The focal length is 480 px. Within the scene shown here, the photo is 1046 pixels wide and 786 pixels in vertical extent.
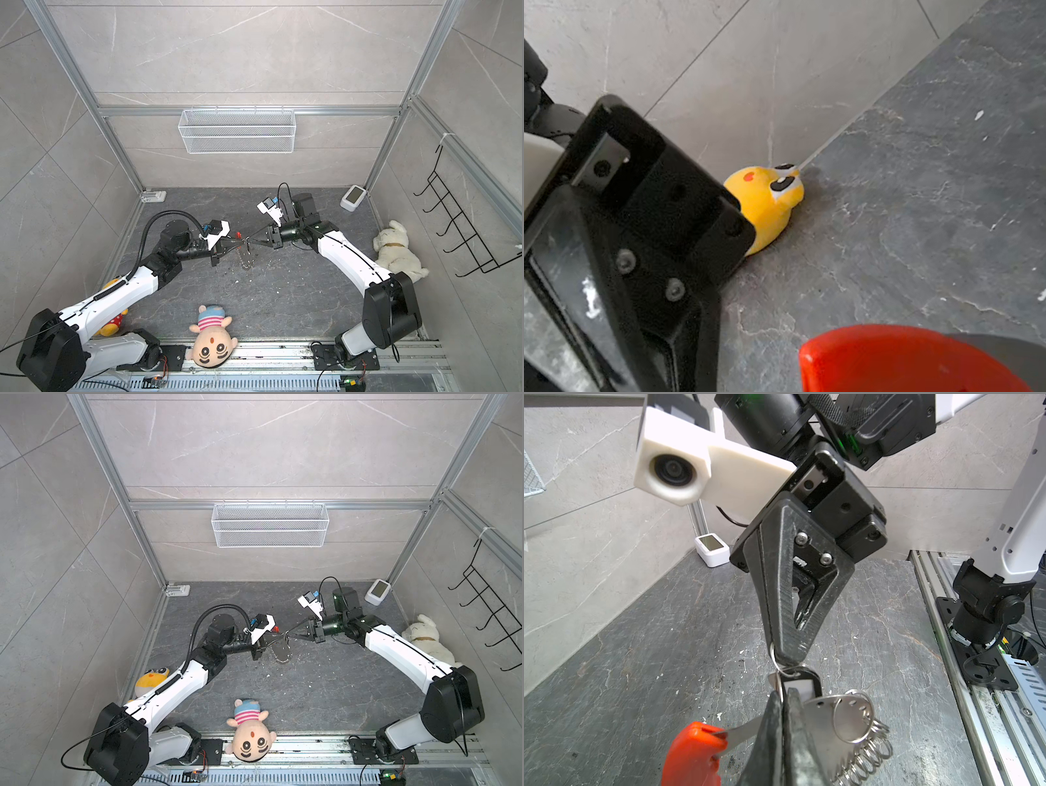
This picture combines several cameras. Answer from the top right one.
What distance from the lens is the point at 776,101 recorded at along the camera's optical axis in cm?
71.3

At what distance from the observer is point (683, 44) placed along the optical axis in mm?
651

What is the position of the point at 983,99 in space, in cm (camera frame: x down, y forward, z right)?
(-8.2, 53.2, 18.8)

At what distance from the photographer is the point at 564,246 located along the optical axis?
4.94 inches

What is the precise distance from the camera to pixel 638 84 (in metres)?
0.658

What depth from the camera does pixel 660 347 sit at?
14.7cm

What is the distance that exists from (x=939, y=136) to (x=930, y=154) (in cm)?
2.2

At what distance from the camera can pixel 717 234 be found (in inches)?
6.61

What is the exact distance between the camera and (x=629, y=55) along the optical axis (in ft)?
2.101

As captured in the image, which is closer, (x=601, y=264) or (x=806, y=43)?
(x=601, y=264)

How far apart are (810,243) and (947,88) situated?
212 millimetres

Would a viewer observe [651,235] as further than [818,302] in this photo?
No

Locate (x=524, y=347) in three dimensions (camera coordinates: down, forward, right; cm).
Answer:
(3.9, 12.0, -7.3)

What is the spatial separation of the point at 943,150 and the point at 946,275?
0.474 ft

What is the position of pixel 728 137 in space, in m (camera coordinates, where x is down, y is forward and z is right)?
(-0.075, 0.722, -0.089)

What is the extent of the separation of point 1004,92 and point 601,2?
0.462m

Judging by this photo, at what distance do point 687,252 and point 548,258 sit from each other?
5.1cm

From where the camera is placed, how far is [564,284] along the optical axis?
12.1 cm

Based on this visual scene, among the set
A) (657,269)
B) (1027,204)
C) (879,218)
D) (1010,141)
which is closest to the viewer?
(657,269)

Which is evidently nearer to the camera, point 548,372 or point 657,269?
point 548,372

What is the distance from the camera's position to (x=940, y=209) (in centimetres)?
47.4

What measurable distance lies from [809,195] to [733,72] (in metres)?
0.195

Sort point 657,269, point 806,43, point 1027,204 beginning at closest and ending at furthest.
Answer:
point 657,269, point 1027,204, point 806,43
